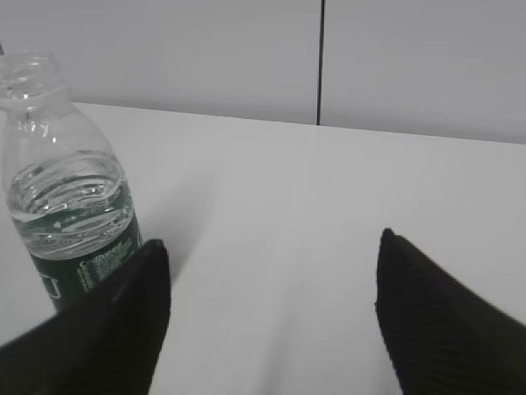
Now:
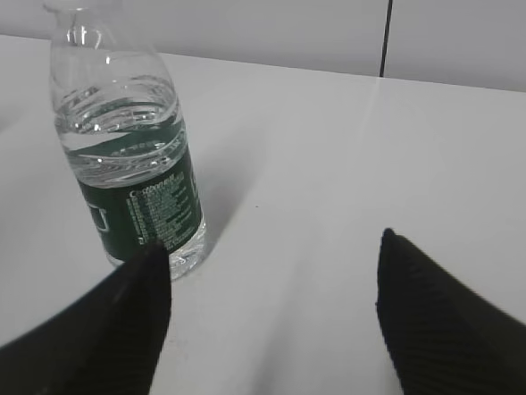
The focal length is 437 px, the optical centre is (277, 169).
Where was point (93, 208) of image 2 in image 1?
[45, 278]
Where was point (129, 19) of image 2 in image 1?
[74, 75]
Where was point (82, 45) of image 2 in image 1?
[31, 134]
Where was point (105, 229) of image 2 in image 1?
[57, 296]
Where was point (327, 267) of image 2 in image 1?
[271, 313]
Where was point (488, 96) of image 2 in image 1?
[411, 140]
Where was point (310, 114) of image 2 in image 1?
[253, 164]
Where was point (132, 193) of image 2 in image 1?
[82, 263]
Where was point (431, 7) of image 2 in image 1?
[357, 63]
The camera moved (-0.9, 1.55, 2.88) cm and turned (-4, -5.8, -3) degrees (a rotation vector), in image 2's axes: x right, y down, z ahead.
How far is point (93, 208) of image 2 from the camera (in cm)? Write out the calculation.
In image 1: (45, 278)
Lens distortion: small
Corrected for the turn = (45, 278) rotated by (4, 5.8, 3) degrees = (97, 231)
Shift in y = 231 − 208 = 23 px
Pixels from centre = 231 − 169 = 62 px
Depth = (focal length × move down − pixels from centre × move ahead) / shift = (437 × 1.55 − 62 × 2.88) / 23 = (677.35 − 178.56) / 23 = 498.79 / 23 = 21.7 cm
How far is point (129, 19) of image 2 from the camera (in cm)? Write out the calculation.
In image 1: (74, 75)
Lens distortion: small
Corrected for the turn = (74, 75) rotated by (4, 5.8, 3) degrees = (128, 38)
Shift in y = 38 − 19 = 19 px
Pixels from centre = 38 − 169 = -131 px
Depth = (focal length × move down − pixels from centre × move ahead) / shift = (437 × 1.55 − (-131) × 2.88) / 19 = (677.35 − (-377.28)) / 19 = 1054.63 / 19 = 55.5 cm
